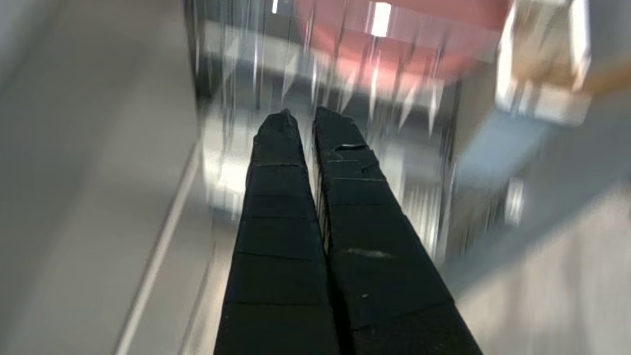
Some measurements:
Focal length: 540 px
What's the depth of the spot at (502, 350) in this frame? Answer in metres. 0.932 metres.
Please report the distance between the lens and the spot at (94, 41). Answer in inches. It's about 10.4 inches away.
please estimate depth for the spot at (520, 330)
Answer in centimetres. I'd estimate 94.7 centimetres.
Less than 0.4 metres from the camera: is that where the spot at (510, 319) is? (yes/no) no
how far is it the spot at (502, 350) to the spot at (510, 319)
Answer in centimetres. Around 5.4 centimetres, point to point.
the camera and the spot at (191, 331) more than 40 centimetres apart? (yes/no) yes
